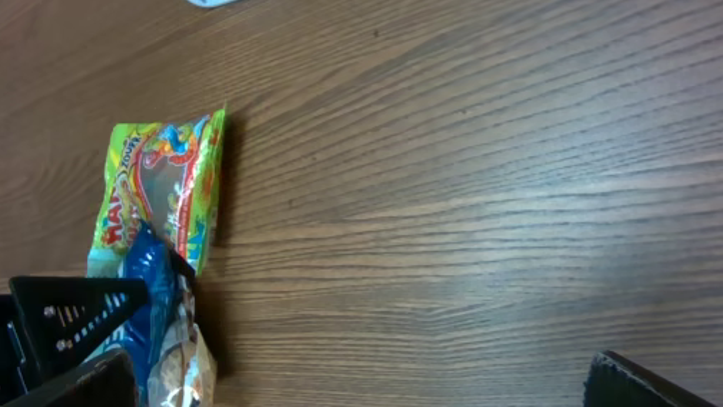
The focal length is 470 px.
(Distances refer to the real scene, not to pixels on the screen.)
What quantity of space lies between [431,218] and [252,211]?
161 mm

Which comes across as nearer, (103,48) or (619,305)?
(619,305)

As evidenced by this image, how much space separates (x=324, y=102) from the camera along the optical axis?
377 mm

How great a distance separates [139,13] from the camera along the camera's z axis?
487mm

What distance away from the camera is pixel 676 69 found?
10.65 inches

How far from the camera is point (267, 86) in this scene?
1.326 ft

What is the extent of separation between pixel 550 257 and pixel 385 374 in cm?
14.4

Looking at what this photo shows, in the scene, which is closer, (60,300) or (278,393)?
(60,300)

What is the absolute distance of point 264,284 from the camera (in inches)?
15.47

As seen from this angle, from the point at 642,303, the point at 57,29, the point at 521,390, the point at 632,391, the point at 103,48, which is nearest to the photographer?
the point at 632,391

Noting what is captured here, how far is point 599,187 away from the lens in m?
0.285

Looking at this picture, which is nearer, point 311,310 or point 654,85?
point 654,85

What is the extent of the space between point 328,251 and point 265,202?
0.244 feet

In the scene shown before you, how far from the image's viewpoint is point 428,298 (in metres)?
0.329

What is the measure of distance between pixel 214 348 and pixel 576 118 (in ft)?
1.136

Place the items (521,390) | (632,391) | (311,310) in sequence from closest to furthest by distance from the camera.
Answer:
(632,391), (521,390), (311,310)

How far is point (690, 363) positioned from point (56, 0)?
28.17 inches

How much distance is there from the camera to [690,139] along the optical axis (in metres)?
0.265

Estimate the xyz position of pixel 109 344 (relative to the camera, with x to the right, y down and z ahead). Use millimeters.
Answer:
(-202, 113, 369)

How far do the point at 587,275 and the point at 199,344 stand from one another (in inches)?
11.69

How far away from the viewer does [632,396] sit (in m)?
0.079

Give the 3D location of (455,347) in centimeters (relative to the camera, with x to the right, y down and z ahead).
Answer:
(6.5, 9.9, 31.8)

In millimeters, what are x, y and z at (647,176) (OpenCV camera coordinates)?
(169, -16, 274)
